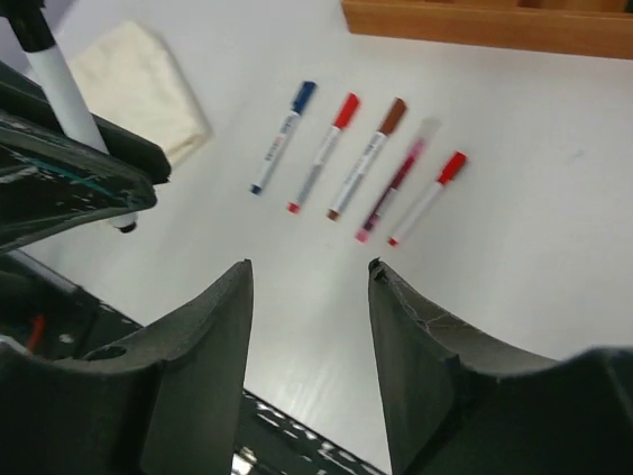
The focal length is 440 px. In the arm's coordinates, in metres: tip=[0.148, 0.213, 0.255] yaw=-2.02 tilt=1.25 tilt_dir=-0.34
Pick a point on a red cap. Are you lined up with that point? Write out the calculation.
Red cap: pixel (351, 103)
Where the gripper would land if it went straight down: (398, 332)
Offset right in the picture ≈ -0.032 m
Offset up in the picture ≈ 0.231 m
Picture right, in the arm's axes = (cos(yaw), sin(yaw)) = (cos(-2.02), sin(-2.02)) = (-0.434, -0.901)
Picture up, in the arm's axes = (-sin(yaw), cos(yaw)) = (0.901, -0.434)
Move = offset right × picture right + offset up × picture up = -0.032 × (-0.434, -0.901) + 0.231 × (0.901, -0.434) = (0.222, -0.071) m
Target = tip + move = (0.148, 0.213) + (0.222, -0.071) = (0.370, 0.142) m
Distance to move = √(0.222² + (-0.071)²) = 0.233 m
Lined up (within 0.02 m)? 0.233 ≥ 0.02, so no
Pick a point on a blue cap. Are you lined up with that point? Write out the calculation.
Blue cap: pixel (309, 87)
Where the gripper would land if it went straight down: (398, 332)
Offset right in the picture ≈ -0.080 m
Offset up in the picture ≈ 0.262 m
Picture right, in the arm's axes = (cos(yaw), sin(yaw)) = (cos(-2.02), sin(-2.02)) = (-0.434, -0.901)
Picture up, in the arm's axes = (-sin(yaw), cos(yaw)) = (0.901, -0.434)
Move = offset right × picture right + offset up × picture up = -0.080 × (-0.434, -0.901) + 0.262 × (0.901, -0.434) = (0.271, -0.042) m
Target = tip + move = (0.148, 0.213) + (0.271, -0.042) = (0.419, 0.171) m
Distance to move = √(0.271² + (-0.042)²) = 0.274 m
Lined up (within 0.02 m)? 0.274 ≥ 0.02, so no
